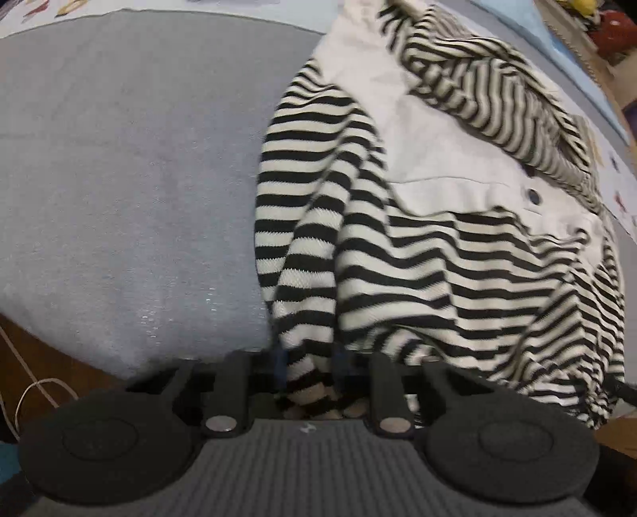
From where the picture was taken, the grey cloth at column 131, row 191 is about 0.175 m away.
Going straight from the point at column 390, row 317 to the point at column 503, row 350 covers 0.123 m.
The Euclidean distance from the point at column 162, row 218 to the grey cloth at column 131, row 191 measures 0.034 m.
